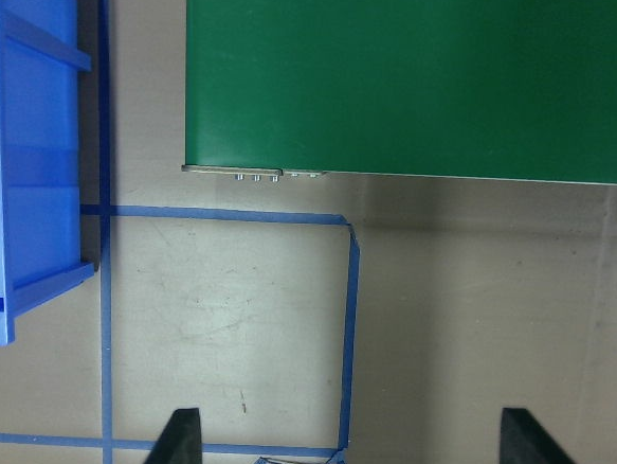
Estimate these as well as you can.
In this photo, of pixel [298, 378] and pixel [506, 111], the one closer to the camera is pixel [506, 111].
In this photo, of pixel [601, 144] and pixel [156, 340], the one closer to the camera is pixel [601, 144].
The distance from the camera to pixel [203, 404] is 0.502 metres.
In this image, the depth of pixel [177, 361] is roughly 0.496 metres.
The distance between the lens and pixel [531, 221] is 0.462 metres.
